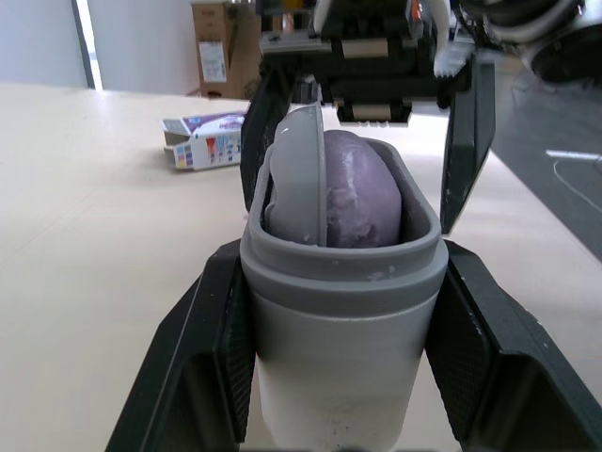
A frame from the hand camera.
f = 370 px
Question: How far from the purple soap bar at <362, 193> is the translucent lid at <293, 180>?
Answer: Somewhere around 14 mm.

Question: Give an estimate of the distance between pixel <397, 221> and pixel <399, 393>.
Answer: 39 mm

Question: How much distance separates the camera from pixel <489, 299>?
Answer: It's about 65 mm away.

